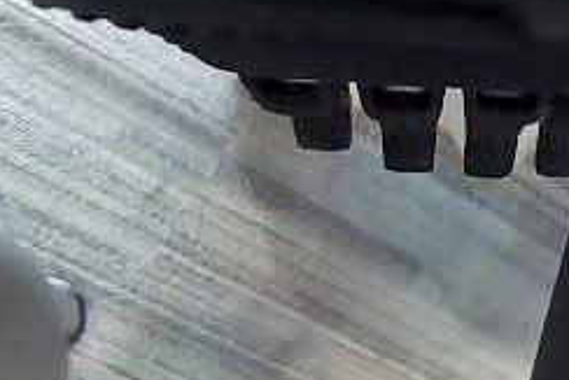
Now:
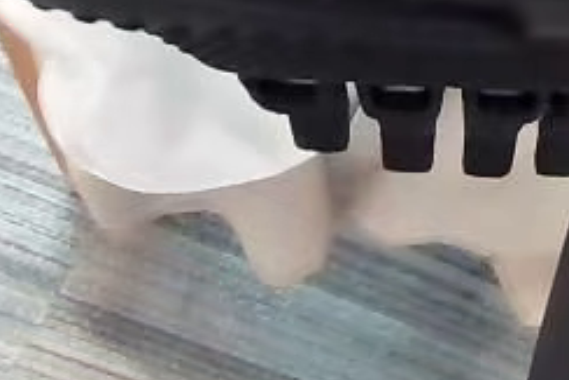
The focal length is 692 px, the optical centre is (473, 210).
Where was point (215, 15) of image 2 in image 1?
on the gripper
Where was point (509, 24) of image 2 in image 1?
on the gripper
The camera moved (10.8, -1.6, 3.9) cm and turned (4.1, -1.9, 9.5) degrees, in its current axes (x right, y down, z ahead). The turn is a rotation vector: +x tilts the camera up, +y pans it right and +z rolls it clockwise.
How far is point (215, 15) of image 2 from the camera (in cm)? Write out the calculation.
In image 1: it moves with the camera, so can't triangulate
Depth by eye ≈ 6.9 cm
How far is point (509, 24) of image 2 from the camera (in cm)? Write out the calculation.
In image 1: it moves with the camera, so can't triangulate
Depth by eye ≈ 6.6 cm
